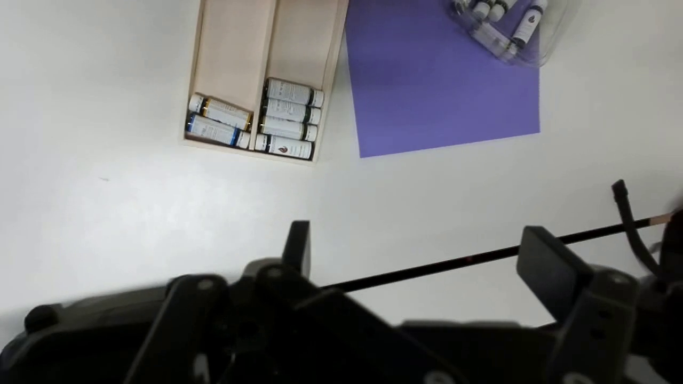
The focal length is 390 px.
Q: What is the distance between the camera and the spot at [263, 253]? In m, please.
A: roughly 0.564 metres
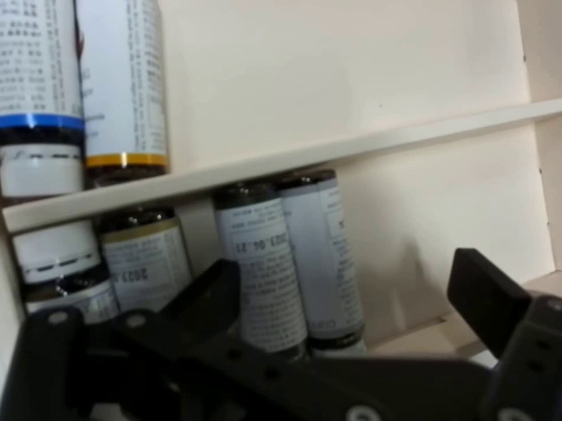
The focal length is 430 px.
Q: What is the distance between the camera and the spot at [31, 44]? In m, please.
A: roughly 0.118 metres
